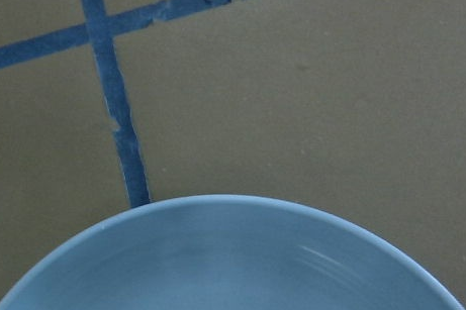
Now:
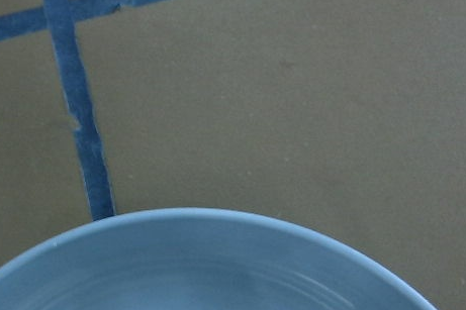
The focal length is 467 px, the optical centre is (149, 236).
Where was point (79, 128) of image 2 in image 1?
[118, 129]
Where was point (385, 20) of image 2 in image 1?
[391, 26]
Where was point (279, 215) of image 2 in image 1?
[297, 201]
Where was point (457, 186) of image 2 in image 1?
[459, 172]
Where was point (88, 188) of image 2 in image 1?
[127, 181]
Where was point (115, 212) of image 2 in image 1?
[152, 201]
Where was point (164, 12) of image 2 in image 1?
[191, 25]
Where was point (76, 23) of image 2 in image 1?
[114, 37]
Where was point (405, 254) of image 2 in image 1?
[412, 235]
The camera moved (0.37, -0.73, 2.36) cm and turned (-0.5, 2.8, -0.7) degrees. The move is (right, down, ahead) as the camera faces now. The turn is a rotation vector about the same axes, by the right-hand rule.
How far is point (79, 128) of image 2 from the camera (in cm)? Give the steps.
Same point in image 1: (118, 129)
Lens distortion: small
With the camera's turn undone = (118, 129) rotated by (0.5, -2.8, 0.7) degrees = (96, 124)
Shift in x = 96 - 79 = 17 px
Pixels from centre = 96 - 149 = -53 px
Depth = (focal length * move right - pixels from centre * move ahead) / shift = (467 * 0.37 - (-53) * 2.36) / 17 = (172.79 - (-125.08)) / 17 = 297.87 / 17 = 17.5 cm
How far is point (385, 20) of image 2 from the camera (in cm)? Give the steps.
Same point in image 1: (391, 26)
Lens distortion: small
With the camera's turn undone = (391, 26) rotated by (0.5, -2.8, 0.7) degrees = (366, 29)
Shift in x = 366 - 385 = -19 px
Pixels from centre = 366 - 149 = 217 px
Depth = (focal length * move right - pixels from centre * move ahead) / shift = (467 * 0.37 - 217 * 2.36) / (-19) = (172.79 - 512.12) / (-19) = -339.33 / (-19) = 17.9 cm
